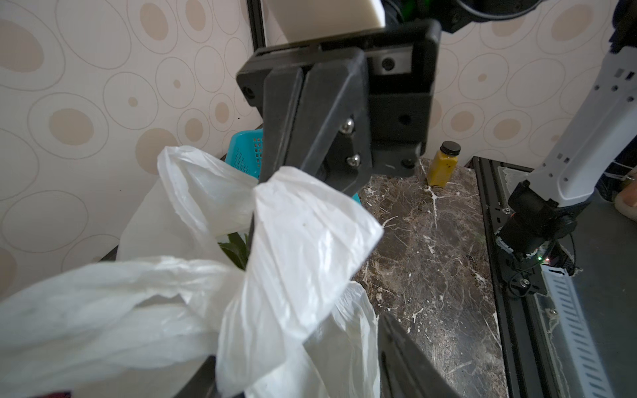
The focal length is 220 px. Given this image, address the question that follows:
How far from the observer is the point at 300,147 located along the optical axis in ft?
0.30

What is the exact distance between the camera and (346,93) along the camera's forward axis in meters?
0.09

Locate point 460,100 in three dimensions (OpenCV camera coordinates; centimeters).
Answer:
(40.7, -25.7, 62.8)

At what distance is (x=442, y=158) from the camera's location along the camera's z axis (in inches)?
21.49

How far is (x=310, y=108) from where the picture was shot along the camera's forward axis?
93 millimetres

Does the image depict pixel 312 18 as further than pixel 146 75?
No

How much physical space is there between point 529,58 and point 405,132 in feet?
2.23

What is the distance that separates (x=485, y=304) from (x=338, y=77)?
0.47 metres

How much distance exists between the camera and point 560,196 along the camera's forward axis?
0.34 metres

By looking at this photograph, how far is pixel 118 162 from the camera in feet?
1.52

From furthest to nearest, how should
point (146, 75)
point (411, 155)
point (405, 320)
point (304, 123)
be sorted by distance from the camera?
1. point (146, 75)
2. point (405, 320)
3. point (411, 155)
4. point (304, 123)

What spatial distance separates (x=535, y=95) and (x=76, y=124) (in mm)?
1001

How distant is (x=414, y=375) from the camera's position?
6.0cm

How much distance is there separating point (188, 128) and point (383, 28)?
0.62 metres

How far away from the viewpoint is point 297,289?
52 millimetres

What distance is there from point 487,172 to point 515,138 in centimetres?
12.1

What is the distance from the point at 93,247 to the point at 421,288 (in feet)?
2.15

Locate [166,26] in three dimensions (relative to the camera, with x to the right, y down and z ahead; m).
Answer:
(-0.324, -0.348, 0.480)

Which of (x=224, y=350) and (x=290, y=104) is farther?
(x=290, y=104)

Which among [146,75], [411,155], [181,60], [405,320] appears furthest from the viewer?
[181,60]

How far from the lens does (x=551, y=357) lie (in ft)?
1.09

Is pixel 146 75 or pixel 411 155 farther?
pixel 146 75

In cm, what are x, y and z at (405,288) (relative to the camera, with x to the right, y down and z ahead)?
(16.4, 15.5, 40.7)
